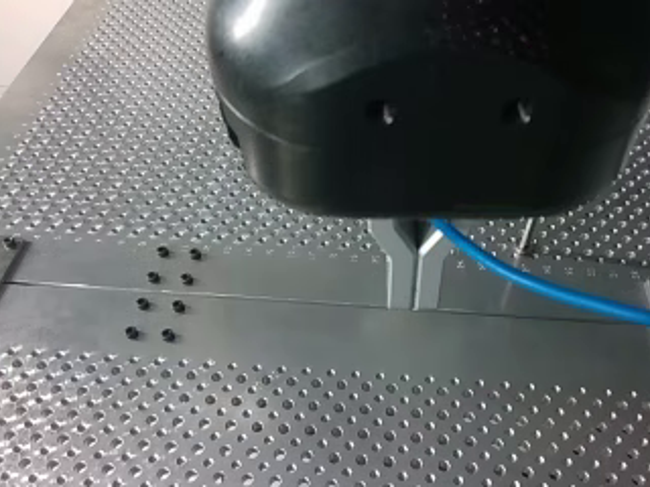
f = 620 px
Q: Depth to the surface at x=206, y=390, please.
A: ~48.8 centimeters
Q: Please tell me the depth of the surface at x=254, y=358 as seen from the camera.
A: ~50.7 centimeters
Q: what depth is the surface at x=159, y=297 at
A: ~55.2 centimeters
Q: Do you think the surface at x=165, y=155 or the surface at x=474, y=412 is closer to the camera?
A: the surface at x=474, y=412
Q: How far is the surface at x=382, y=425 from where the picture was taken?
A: ~46.2 centimeters
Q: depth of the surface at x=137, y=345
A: ~51.9 centimeters
